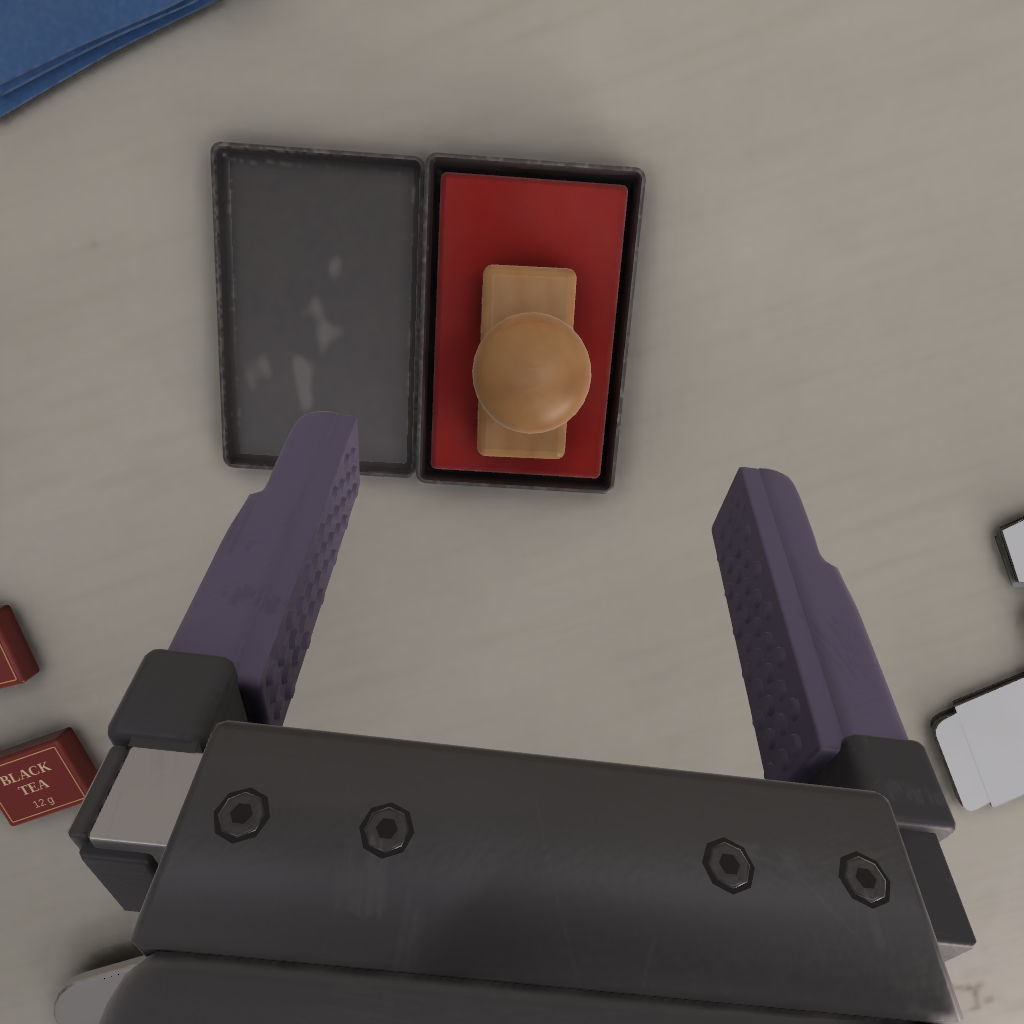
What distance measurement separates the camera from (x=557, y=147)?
238mm

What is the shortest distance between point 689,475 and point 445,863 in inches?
8.86

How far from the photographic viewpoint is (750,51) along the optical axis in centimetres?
23.2

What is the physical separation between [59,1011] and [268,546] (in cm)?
34.5

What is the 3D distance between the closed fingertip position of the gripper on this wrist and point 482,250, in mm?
132

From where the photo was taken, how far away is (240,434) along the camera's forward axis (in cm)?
25.8

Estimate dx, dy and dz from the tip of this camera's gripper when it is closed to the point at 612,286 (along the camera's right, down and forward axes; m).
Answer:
(0.028, -0.070, 0.107)

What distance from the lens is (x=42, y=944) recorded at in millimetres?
320

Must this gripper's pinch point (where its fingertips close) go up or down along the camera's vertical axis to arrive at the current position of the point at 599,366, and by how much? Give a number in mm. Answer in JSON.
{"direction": "up", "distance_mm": 44}

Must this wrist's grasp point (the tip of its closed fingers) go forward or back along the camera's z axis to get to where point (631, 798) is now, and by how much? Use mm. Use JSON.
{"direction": "back", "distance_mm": 63}

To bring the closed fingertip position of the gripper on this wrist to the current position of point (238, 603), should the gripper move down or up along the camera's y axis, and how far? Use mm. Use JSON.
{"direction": "down", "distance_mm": 19}

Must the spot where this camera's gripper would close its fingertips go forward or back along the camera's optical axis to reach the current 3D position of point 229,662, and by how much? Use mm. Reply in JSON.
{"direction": "back", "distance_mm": 49}

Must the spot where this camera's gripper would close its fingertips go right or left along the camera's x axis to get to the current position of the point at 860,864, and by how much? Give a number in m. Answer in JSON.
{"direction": "right", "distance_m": 0.027}

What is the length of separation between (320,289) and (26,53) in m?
0.11

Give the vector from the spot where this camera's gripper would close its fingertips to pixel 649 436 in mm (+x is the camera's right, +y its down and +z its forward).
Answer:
(47, -22, 134)

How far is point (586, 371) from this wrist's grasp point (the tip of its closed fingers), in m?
0.06

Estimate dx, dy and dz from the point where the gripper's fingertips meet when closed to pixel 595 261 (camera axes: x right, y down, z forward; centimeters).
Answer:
(2.2, -7.8, 10.5)

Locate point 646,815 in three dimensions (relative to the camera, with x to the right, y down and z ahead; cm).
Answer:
(1.3, 2.9, 6.6)

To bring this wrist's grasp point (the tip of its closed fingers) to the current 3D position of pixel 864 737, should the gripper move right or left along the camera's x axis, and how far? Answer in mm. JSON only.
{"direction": "right", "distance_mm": 38}

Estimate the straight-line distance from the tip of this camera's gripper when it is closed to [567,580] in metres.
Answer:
0.15
